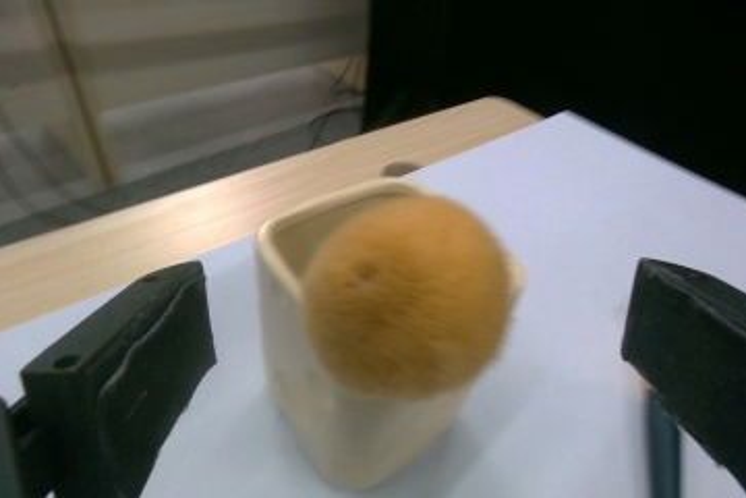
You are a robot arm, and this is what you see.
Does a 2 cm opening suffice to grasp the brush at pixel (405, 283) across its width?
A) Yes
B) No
B
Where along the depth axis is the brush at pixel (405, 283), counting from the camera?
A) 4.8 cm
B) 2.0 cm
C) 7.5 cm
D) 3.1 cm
C
